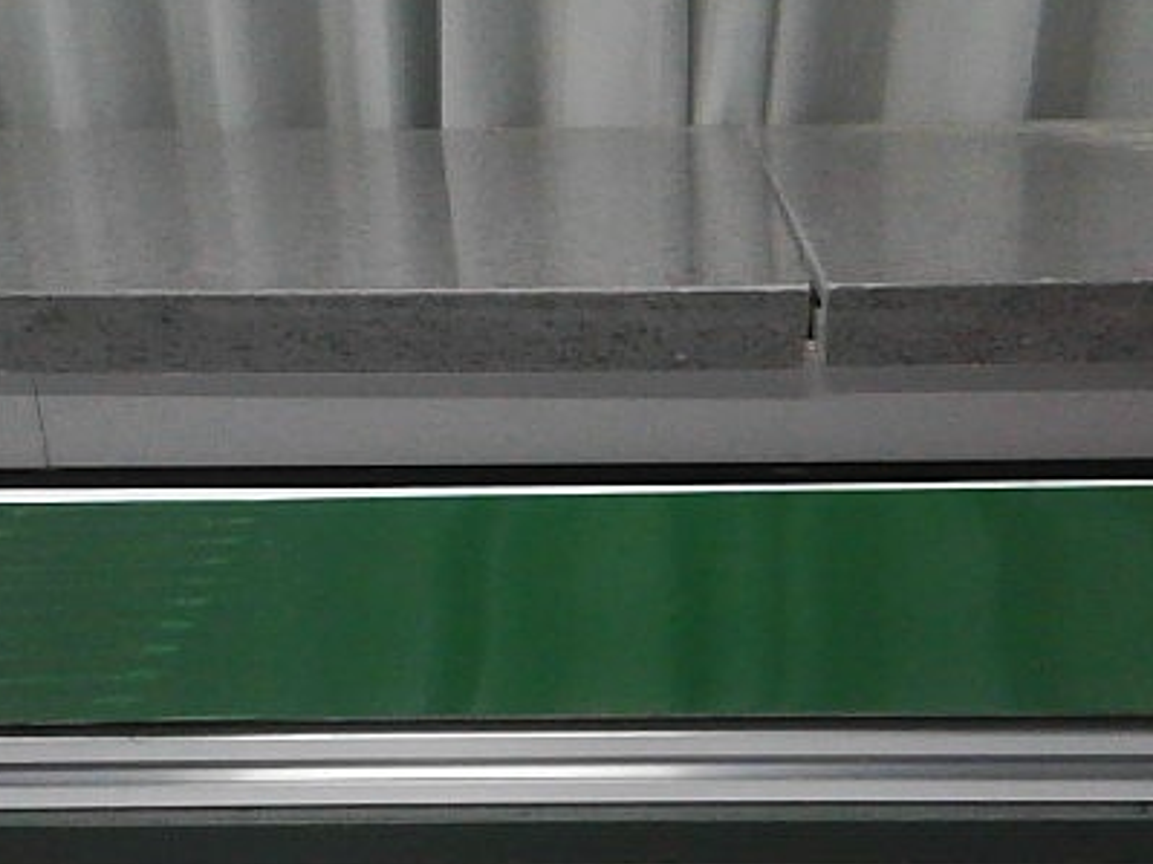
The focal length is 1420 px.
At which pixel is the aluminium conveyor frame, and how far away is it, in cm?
(1038, 767), 34.5 cm
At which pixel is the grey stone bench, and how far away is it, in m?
(1070, 293), 0.634 m
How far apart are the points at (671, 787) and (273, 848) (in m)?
0.131
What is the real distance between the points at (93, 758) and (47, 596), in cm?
7.8
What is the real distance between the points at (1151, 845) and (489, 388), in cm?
39.0
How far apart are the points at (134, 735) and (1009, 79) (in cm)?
110.9
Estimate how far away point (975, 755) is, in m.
0.345
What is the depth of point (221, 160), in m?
1.282
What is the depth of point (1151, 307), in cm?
63.5
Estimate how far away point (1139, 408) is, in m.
0.675
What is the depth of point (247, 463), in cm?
69.7
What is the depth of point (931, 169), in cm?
127.8
